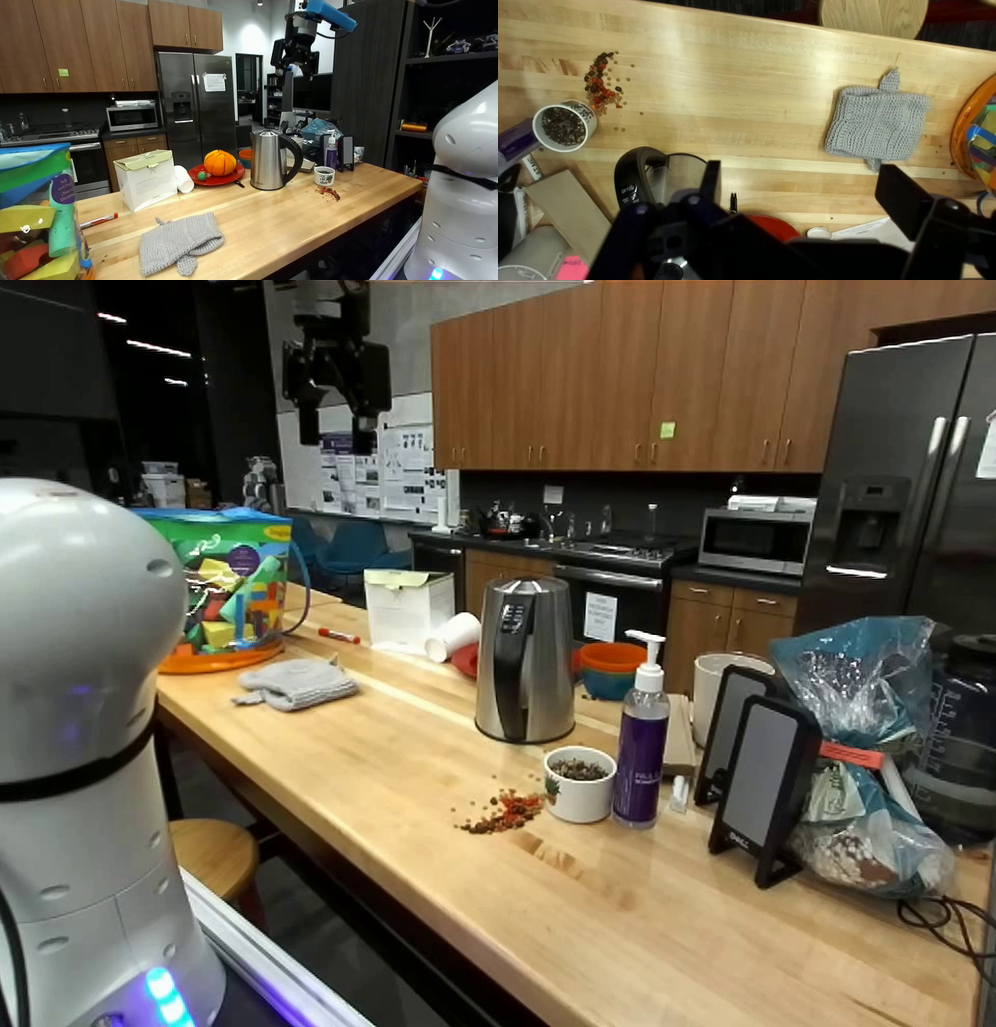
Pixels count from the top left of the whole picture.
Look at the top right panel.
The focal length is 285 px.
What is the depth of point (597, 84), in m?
0.494
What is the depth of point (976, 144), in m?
0.591
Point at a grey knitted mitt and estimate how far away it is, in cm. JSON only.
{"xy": [881, 122], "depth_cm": 57.6}
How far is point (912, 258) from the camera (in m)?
0.078
